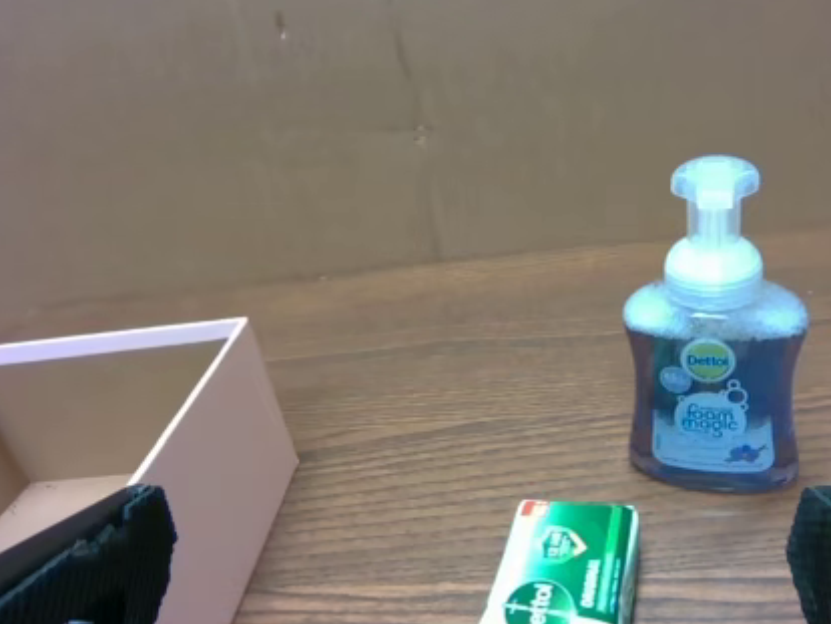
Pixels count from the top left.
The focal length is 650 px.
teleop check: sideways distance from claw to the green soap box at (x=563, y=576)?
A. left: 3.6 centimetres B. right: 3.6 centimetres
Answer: B
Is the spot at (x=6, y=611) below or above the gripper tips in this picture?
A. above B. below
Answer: B
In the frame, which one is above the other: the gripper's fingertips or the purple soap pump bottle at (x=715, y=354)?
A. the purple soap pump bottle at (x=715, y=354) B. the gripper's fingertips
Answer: A
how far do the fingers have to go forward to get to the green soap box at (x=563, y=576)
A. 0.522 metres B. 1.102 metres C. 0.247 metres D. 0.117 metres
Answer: D
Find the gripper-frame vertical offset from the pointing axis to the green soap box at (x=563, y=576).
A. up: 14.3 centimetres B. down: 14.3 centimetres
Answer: B
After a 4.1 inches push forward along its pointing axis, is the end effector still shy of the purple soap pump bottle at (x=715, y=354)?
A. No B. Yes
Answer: B
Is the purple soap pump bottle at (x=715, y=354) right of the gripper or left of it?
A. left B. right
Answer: B
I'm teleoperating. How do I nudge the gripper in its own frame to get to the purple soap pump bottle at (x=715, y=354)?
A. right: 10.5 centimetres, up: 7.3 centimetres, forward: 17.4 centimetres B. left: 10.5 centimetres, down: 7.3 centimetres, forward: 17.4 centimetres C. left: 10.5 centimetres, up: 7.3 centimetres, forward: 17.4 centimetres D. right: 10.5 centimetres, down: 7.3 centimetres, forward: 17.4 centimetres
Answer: D
